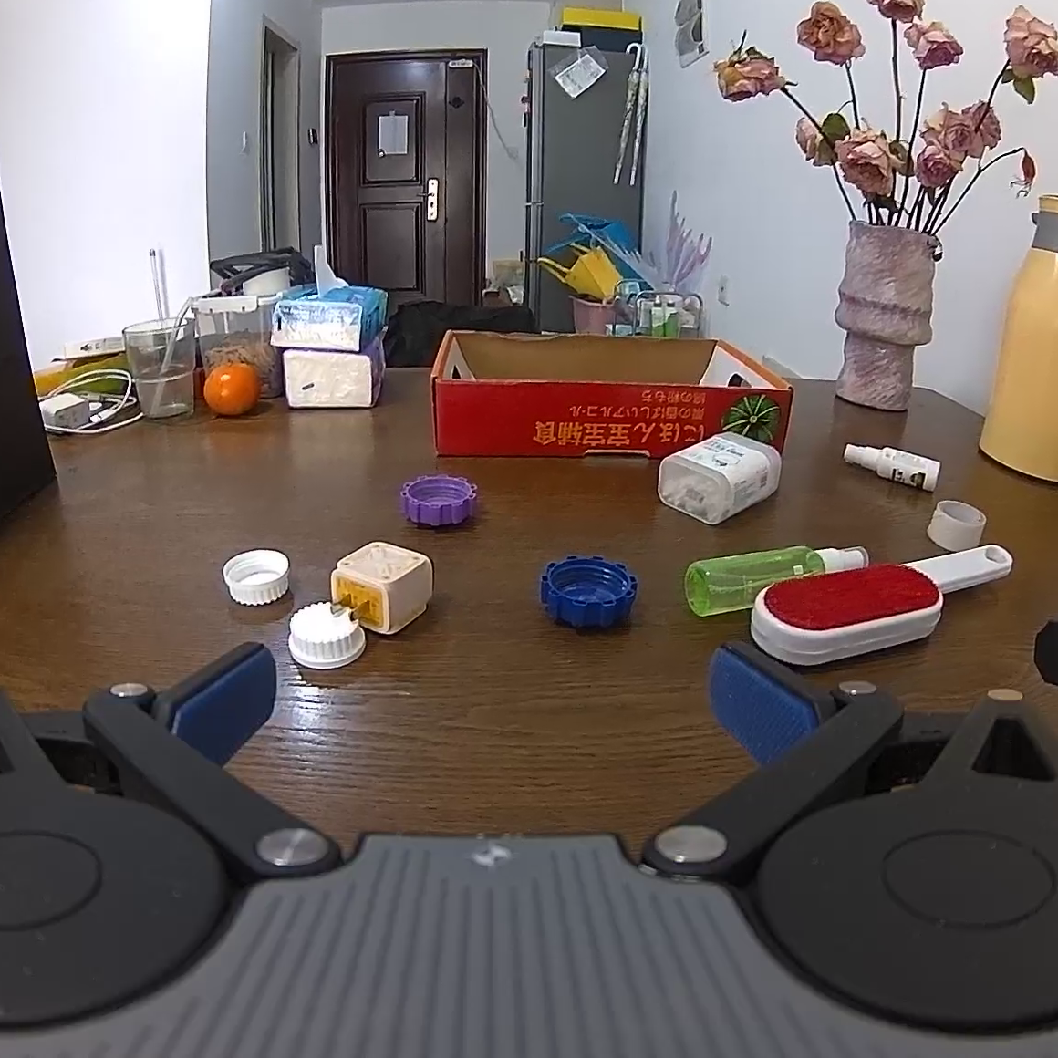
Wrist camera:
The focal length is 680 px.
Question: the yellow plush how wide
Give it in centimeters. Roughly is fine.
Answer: Not visible.

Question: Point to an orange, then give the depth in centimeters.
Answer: (x=231, y=388), 70 cm

